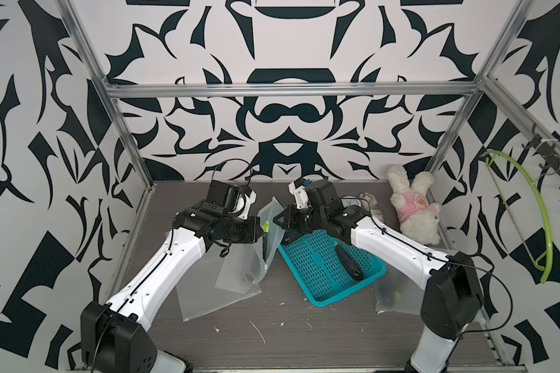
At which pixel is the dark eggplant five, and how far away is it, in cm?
(353, 268), 93.1 cm
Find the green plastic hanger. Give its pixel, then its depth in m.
(545, 262), 0.676 m
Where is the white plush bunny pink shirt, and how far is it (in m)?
(417, 214), 1.009 m
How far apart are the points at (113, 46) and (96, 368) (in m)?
0.847
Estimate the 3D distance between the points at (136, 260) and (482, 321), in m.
1.114
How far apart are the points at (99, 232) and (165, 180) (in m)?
0.373
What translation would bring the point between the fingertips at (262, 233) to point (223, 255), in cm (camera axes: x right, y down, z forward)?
-8.7, 4.2, -12.4
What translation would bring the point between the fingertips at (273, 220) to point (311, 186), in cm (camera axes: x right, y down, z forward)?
8.8, -8.3, -17.2
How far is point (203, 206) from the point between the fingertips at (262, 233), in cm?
22.8
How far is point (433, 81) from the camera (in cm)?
94.8
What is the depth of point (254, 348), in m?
0.823
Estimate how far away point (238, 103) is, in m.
0.993
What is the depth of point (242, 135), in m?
1.097
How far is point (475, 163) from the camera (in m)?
0.974
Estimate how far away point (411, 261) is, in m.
0.514
